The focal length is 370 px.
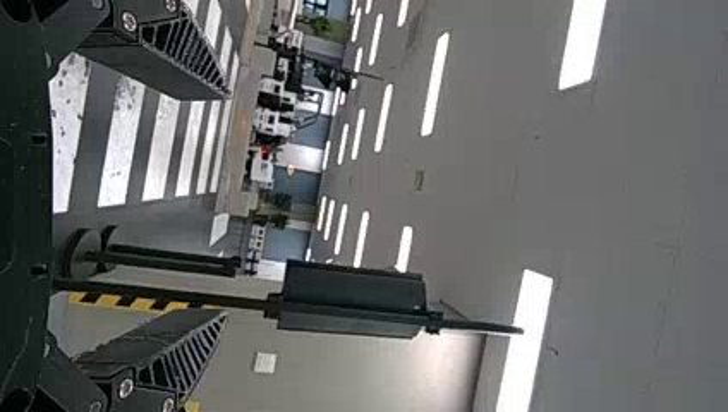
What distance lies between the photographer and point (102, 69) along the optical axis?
6.697 ft

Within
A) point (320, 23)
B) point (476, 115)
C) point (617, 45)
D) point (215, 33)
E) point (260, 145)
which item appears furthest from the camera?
point (320, 23)

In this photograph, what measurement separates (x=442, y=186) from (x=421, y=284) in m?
2.113

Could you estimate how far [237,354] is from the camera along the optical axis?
7.476 ft

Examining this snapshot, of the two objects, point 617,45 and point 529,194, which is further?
point 529,194

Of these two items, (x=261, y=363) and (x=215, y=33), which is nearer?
(x=261, y=363)

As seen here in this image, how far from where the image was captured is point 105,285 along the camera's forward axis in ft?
4.805

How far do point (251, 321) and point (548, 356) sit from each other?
175.5 centimetres

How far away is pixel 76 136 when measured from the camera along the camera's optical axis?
1.889 m

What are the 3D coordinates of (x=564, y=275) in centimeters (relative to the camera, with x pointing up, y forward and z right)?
(-40.6, 209.1, 112.6)

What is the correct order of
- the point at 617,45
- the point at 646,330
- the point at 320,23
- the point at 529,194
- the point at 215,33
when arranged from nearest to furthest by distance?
the point at 646,330 → the point at 617,45 → the point at 529,194 → the point at 215,33 → the point at 320,23

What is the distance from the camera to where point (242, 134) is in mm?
6606

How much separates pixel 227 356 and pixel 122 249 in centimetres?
97.2

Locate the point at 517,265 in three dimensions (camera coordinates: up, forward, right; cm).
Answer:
(-41.5, 250.6, 103.2)

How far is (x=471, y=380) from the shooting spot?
2.656 m

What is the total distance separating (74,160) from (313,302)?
146.1cm

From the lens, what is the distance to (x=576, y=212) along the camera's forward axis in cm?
208.0

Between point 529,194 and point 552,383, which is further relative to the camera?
point 529,194

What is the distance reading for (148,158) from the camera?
290.6 cm

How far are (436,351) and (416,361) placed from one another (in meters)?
0.164

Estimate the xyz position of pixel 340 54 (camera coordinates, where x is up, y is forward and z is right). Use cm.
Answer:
(478.0, 1179.4, -76.8)

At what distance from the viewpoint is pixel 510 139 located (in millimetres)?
2814

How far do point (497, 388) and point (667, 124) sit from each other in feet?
6.096
